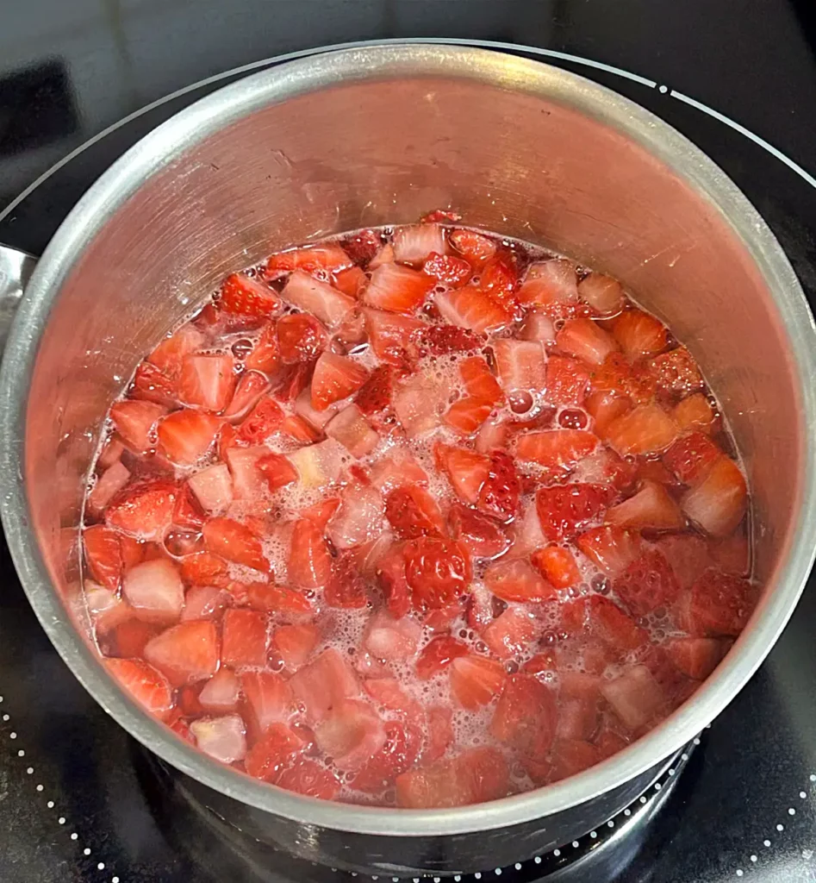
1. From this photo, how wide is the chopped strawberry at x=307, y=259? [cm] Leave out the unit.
1.8
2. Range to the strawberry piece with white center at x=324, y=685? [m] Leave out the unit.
0.368
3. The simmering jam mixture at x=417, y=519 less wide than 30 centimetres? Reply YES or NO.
YES
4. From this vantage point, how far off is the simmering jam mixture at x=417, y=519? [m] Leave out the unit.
0.391
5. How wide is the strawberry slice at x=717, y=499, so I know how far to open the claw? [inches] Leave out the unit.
0.6
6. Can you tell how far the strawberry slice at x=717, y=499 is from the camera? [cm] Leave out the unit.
39.2
